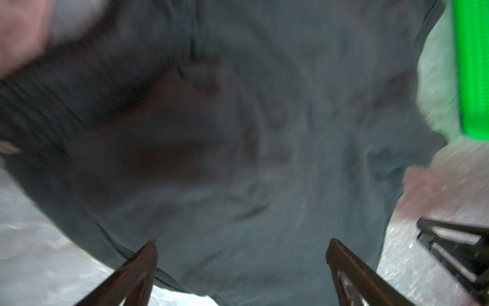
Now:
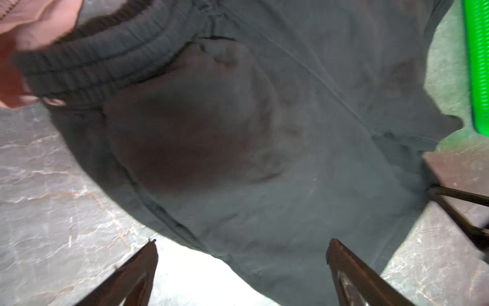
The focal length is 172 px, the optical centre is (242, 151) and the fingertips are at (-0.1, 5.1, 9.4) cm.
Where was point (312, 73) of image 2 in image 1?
[302, 92]
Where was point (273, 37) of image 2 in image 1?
[259, 57]
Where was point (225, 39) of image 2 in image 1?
[206, 62]
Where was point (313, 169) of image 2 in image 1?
[301, 197]
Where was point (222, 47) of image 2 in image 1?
[203, 71]
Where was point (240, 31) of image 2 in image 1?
[223, 53]
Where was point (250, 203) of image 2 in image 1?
[235, 240]
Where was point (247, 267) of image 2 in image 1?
[234, 302]
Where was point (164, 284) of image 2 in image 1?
out of view
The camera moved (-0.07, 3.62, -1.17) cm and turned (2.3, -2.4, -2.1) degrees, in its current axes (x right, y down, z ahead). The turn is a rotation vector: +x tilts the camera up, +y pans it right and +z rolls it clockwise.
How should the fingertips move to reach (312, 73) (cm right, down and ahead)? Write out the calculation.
Match in image 1: (302, 92)
Lens distortion: small
Corrected for the turn = (302, 92) rotated by (-2.3, 2.4, 2.1) degrees = (311, 101)
Disparity in y = 101 - 73 = 28 px
Pixels from centre = 101 - 151 = -50 px
Depth = (focal length * move down - pixels from centre * move ahead) / disparity = (172 * 3.62 - (-50) * (-1.17)) / 28 = (622.64 - 58.5) / 28 = 564.14 / 28 = 20.1 cm
Right of the camera ≈ 8.2 cm
Down from the camera ≈ -8.6 cm
From the fingertips = (right, down, depth) - fingertips = (8.2, -8.6, 20.1) - (-0.1, 5.1, 9.4) = (8.3, -13.7, 10.7) cm
Would the fingertips close on that exact spot? no
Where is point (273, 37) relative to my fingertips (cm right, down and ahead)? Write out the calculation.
Match in image 1: (259, 57)
Lens distortion: small
Corrected for the turn = (259, 57) rotated by (-2.3, 2.4, 2.1) degrees = (269, 66)
Disparity in y = 66 - 37 = 29 px
Pixels from centre = 66 - 151 = -85 px
Depth = (focal length * move down - pixels from centre * move ahead) / disparity = (172 * 3.62 - (-85) * (-1.17)) / 29 = (622.64 - 99.45) / 29 = 523.19 / 29 = 18.0 cm
Right of the camera ≈ 3.2 cm
Down from the camera ≈ -11.1 cm
From the fingertips = (right, down, depth) - fingertips = (3.2, -11.1, 18.0) - (-0.1, 5.1, 9.4) = (3.3, -16.2, 8.6) cm
Would the fingertips close on that exact spot? no
